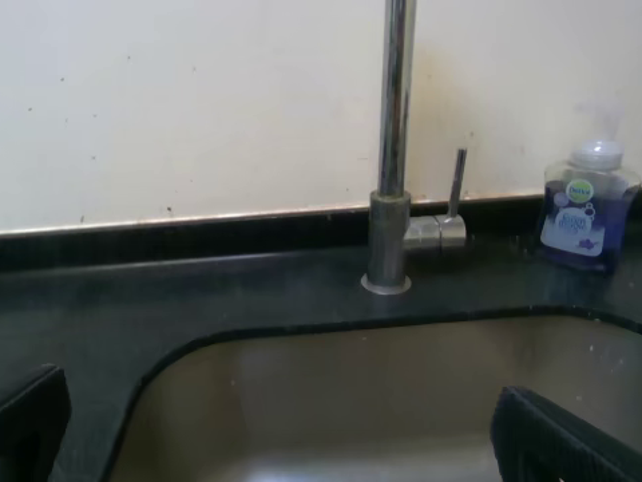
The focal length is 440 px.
The longest measurement of the soap bottle is around 13 cm.
The segment joining the faucet at (399, 233) and the soap bottle at (593, 188) has a length of 20 cm.
The photo places the soap bottle at a depth of 43 cm.
